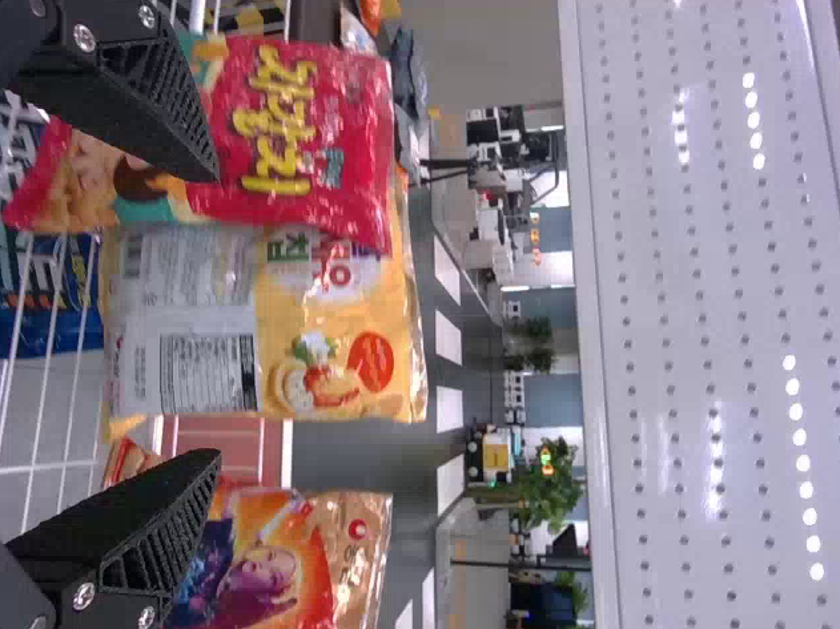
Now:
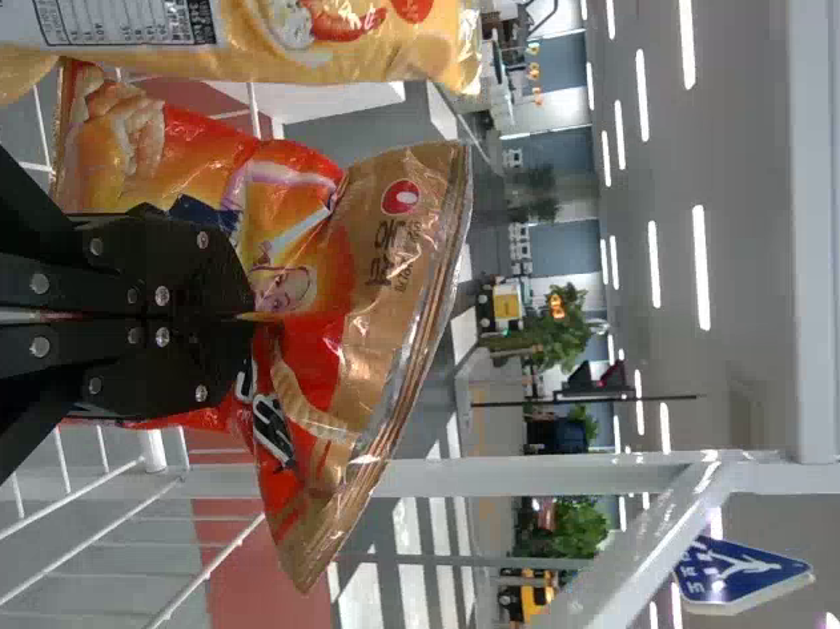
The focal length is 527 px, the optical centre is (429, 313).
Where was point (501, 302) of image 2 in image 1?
[490, 452]
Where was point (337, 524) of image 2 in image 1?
out of view
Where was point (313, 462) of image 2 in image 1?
out of view
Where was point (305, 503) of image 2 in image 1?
out of view
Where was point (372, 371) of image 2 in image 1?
out of view
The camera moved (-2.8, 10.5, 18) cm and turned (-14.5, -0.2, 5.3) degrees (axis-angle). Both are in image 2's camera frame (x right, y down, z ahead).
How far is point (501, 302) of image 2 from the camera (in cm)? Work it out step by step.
In image 1: (490, 452)
Lens distortion: small
Without the rotation = (490, 452) rotated by (14.5, 0.2, -5.3) degrees = (496, 310)
Disparity in y = 310 - 302 = 8 px, too small to triangulate
Depth ~ 704.5 cm
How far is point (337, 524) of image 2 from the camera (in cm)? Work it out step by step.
In image 1: out of view, so can't triangulate
Depth ~ 17.4 cm
